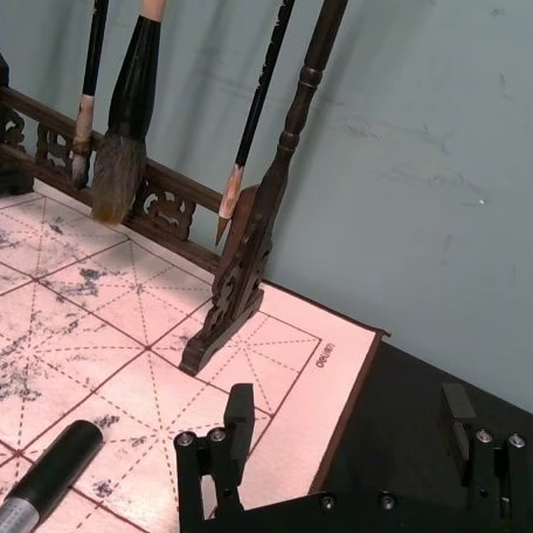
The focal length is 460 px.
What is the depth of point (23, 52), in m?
0.45
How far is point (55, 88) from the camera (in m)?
0.45
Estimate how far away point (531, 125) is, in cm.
35.0
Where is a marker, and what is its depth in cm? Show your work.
Location: (54, 469)
Endpoints: (28, 471), (61, 500)
Size in pixels = √((61 - 28)² + (500 - 471)²) = 44 px
Real size ≈ 2.1 cm
Distance from the camera = focal length · real size / size in pixels = 460 · 2.1 / 44 = 22.0 cm
